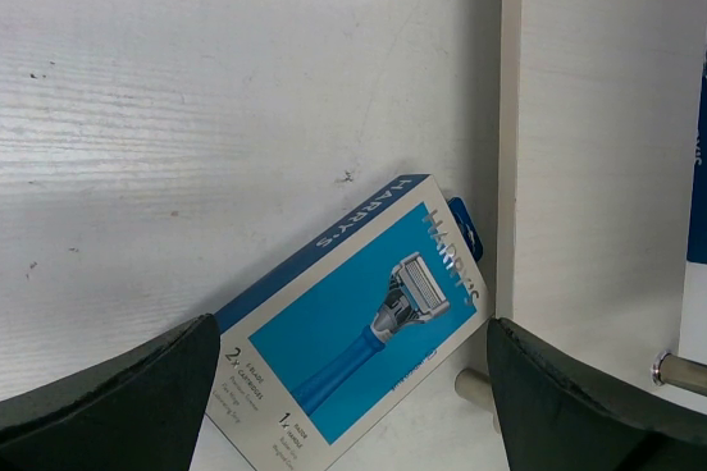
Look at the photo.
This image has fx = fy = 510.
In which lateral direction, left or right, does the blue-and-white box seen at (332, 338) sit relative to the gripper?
left
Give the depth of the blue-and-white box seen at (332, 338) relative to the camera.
292 millimeters
